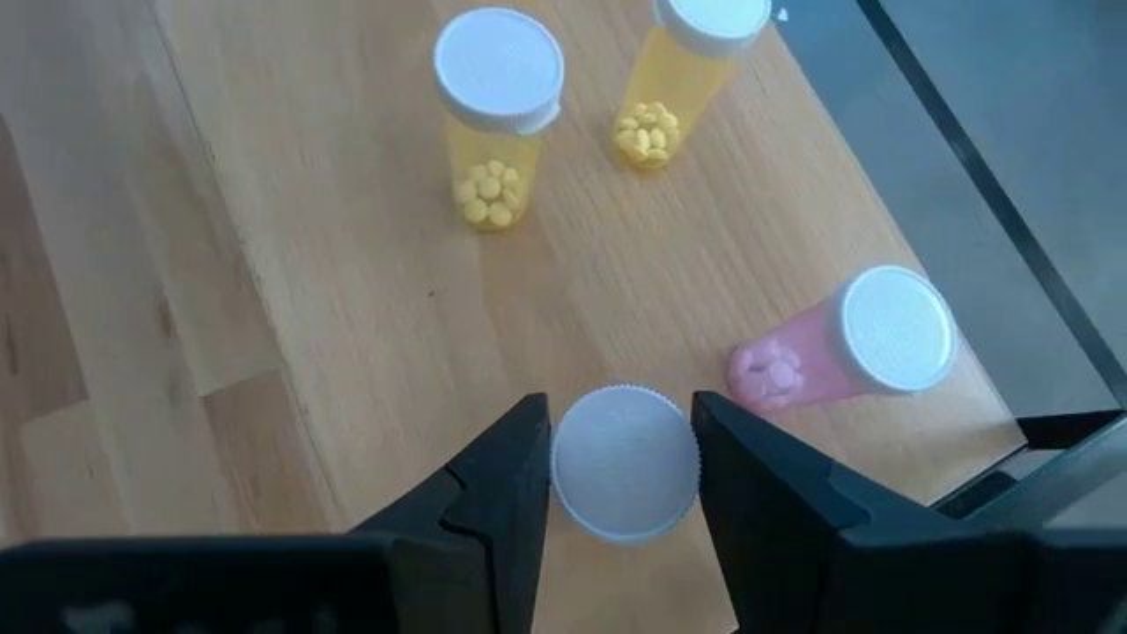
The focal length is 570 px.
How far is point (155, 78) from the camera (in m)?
0.315
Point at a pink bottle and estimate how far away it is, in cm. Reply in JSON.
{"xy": [870, 344], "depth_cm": 11.1}
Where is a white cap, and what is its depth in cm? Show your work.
Position in the image: (499, 55)
Edge pixels: (436, 65), (562, 75)
Apparent span = sqrt((562 - 436)**2 + (75 - 65)**2) = 126 px
Actual span ~ 2.5 cm
Distance from the camera = focal length * actual span / apparent span = 570 * 2.5 / 126 = 11.3 cm
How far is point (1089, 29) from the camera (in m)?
1.758
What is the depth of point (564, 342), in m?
0.166
